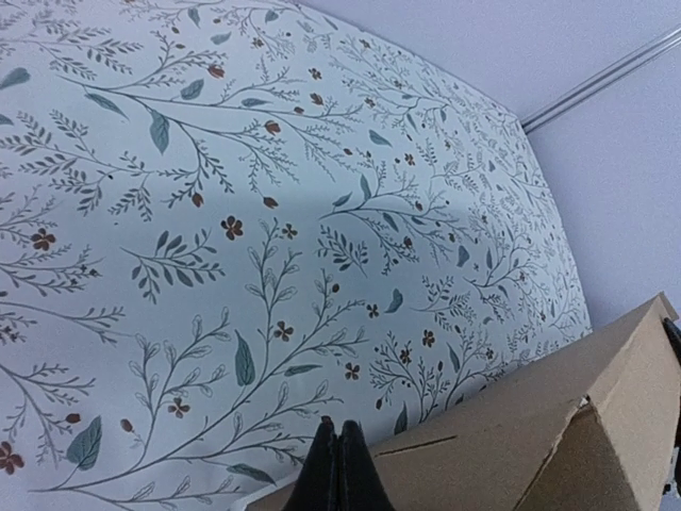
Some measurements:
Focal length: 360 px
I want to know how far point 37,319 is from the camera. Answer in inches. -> 5.9 in
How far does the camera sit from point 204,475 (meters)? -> 0.175 m
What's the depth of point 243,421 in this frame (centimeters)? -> 20.1 cm
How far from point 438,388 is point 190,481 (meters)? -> 0.224 m
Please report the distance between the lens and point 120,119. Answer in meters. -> 0.217 m
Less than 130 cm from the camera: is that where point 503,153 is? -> yes
